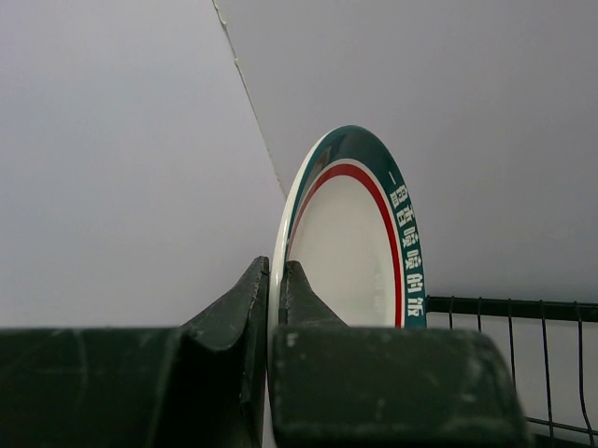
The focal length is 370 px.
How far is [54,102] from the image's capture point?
19.6 cm

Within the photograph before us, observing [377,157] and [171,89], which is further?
[171,89]

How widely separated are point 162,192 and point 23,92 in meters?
0.093

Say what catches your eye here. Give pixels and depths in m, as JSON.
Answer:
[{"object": "green-striped white plate", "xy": [350, 243], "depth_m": 0.210}]

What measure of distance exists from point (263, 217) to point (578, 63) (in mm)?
250

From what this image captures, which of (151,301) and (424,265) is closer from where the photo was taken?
(151,301)

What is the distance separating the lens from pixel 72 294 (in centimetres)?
20.0

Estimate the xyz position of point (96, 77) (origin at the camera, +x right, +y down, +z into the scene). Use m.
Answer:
(-0.116, -0.089, 0.215)

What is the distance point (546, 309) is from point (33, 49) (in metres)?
0.401

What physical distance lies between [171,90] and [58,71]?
75mm

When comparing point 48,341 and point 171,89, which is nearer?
point 48,341

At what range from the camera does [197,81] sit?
279 mm

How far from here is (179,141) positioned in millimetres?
264

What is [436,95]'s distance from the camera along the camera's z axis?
26.5 cm

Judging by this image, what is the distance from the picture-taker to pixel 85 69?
0.689 feet

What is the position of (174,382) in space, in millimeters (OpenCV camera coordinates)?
(-13, 18, 41)

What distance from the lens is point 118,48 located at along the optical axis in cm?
22.7

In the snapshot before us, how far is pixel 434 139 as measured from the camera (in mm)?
281
